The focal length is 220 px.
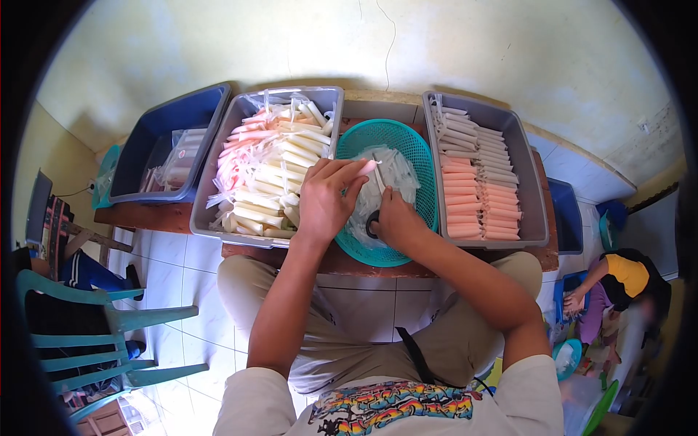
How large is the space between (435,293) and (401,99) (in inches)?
25.24

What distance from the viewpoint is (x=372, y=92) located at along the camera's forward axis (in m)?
0.554

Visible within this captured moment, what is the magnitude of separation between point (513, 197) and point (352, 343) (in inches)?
21.66

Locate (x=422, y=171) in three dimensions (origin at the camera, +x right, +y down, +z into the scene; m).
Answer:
(0.158, -0.124, 0.474)

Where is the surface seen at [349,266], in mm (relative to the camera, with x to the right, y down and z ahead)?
(-6, 92, 507)

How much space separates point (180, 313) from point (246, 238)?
606 mm

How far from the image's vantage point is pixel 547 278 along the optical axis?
2.577ft

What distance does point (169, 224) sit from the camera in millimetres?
536

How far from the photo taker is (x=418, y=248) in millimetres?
352

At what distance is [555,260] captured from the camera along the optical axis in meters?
0.487

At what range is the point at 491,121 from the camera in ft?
1.659

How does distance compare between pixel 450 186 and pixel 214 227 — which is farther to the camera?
pixel 450 186

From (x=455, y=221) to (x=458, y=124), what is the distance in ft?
0.838

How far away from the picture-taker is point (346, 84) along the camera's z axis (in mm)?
539

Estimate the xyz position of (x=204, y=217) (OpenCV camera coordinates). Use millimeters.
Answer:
(-327, -21, 415)

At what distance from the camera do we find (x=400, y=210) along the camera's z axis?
0.388m

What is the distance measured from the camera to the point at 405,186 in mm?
497

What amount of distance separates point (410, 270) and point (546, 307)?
3.058ft

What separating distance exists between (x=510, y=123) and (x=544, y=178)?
0.248 meters

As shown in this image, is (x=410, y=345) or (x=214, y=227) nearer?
(x=214, y=227)
